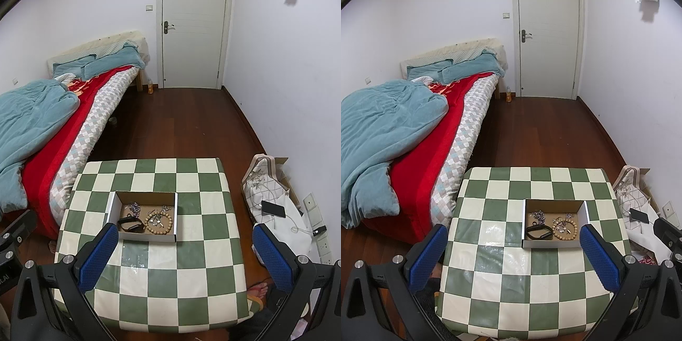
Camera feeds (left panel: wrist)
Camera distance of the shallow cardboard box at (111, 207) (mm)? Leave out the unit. 397
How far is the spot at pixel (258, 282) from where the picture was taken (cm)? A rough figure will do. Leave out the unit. 61
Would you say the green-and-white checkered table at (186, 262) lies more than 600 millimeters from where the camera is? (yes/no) No
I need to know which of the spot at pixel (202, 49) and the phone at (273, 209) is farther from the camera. spot at pixel (202, 49)
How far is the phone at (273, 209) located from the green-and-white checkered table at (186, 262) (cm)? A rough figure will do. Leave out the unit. 57
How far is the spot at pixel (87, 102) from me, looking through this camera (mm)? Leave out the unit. 890
